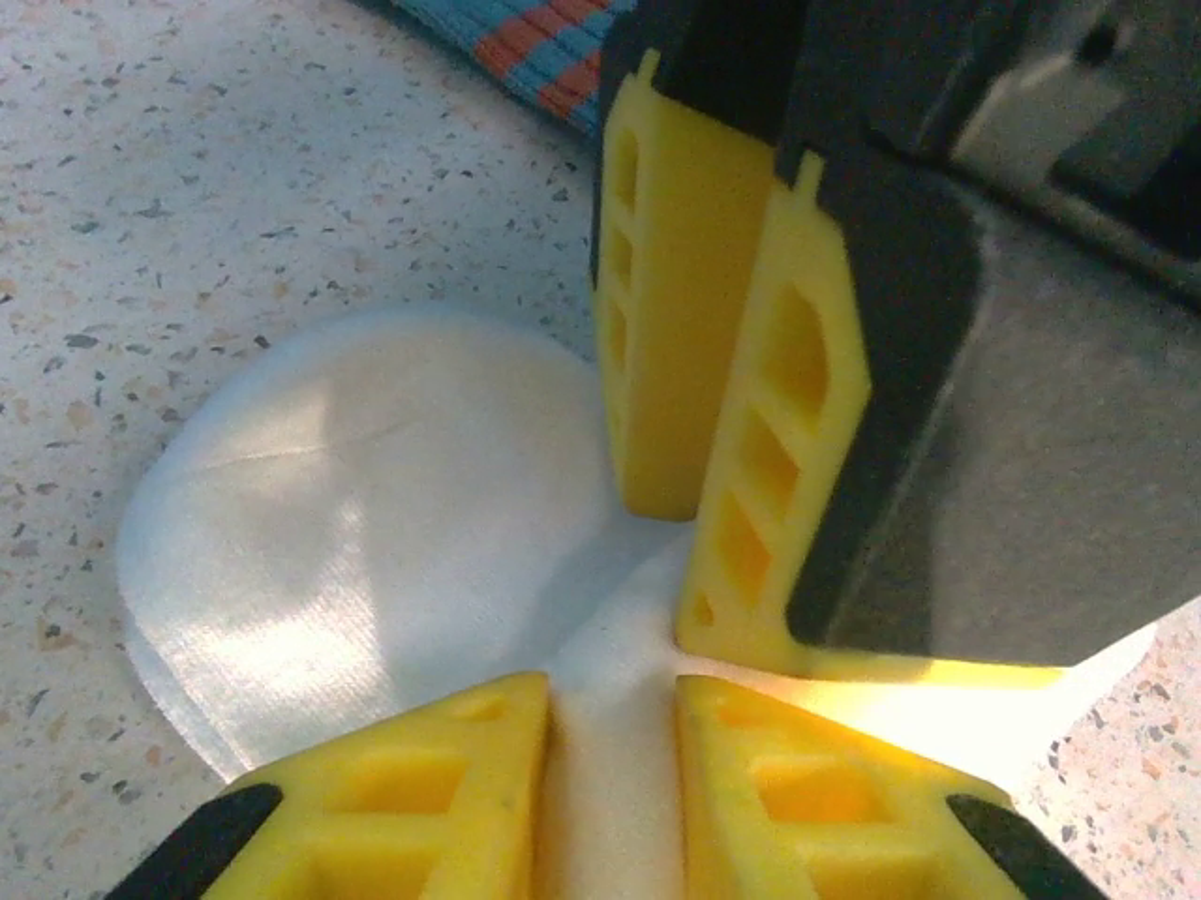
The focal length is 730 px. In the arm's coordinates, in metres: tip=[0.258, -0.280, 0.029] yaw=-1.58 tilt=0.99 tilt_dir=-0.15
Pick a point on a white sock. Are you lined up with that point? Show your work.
White sock: at (357, 544)
Spot straight below the gripper: (610, 717)
Error right in the picture ~ -0.035 m
Error up in the picture ~ 0.023 m
Picture right, in the arm's axes = (cos(yaw), sin(yaw)) = (cos(-1.58), sin(-1.58)) = (-0.009, -1.000)
Picture up, in the arm's axes = (-sin(yaw), cos(yaw)) = (1.000, -0.009)
Move = error right * picture right + error up * picture up = -0.035 * (-0.009, -1.000) + 0.023 * (1.000, -0.009) = (0.023, 0.035) m
Goal = tip + move = (0.258, -0.280) + (0.023, 0.035) = (0.281, -0.245) m
Length of the move = sqrt(0.023**2 + 0.035**2) = 0.042 m
Lined up (within 0.02 m)? 0.042 >= 0.02, so no
